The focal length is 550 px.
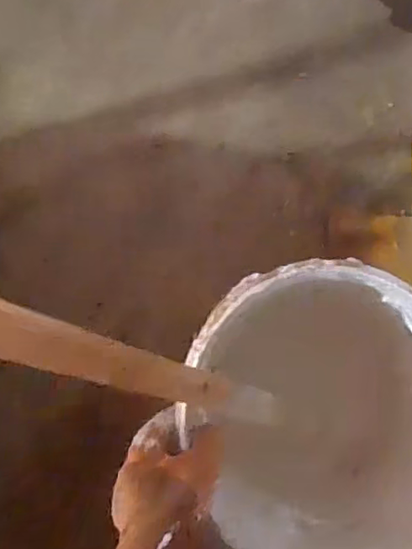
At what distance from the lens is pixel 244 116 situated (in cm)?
110.3

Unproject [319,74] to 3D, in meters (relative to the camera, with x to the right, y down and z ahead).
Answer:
(0.231, -0.410, 1.080)

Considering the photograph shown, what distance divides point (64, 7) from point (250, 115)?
50.7cm

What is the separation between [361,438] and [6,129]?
3.117 ft

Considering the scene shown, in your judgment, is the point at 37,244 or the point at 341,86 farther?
the point at 37,244

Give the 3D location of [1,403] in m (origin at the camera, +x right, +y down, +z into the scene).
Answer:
(-0.420, 0.264, 1.258)

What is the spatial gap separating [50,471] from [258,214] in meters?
0.74

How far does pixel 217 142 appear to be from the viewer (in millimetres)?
1114

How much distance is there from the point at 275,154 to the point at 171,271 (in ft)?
1.05

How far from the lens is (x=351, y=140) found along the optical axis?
3.561ft

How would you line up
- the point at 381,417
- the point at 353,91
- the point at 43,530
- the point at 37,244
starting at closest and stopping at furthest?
the point at 381,417 → the point at 353,91 → the point at 37,244 → the point at 43,530

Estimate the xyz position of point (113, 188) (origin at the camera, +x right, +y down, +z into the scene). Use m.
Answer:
(-0.187, -0.180, 1.161)

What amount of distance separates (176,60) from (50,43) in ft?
0.98

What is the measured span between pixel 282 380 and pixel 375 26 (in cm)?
79.5

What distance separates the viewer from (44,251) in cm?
118.9

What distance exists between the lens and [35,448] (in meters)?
1.31

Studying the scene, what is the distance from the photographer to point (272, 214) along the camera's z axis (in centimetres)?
111.1

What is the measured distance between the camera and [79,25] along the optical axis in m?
1.22

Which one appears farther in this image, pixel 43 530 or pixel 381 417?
pixel 43 530

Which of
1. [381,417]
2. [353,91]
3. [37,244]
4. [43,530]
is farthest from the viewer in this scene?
[43,530]

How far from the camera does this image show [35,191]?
1199 millimetres

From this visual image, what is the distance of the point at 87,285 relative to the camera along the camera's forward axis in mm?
1171

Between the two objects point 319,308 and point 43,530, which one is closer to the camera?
point 319,308
